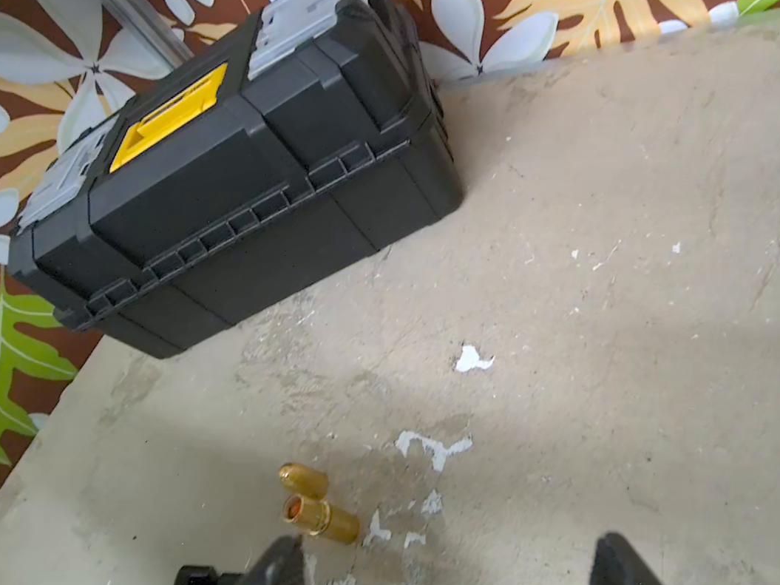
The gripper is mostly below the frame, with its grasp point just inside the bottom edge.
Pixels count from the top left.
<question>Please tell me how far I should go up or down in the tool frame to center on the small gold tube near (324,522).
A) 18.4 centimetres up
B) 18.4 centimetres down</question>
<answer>B) 18.4 centimetres down</answer>
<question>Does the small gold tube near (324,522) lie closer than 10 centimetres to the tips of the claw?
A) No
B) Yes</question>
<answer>A) No</answer>
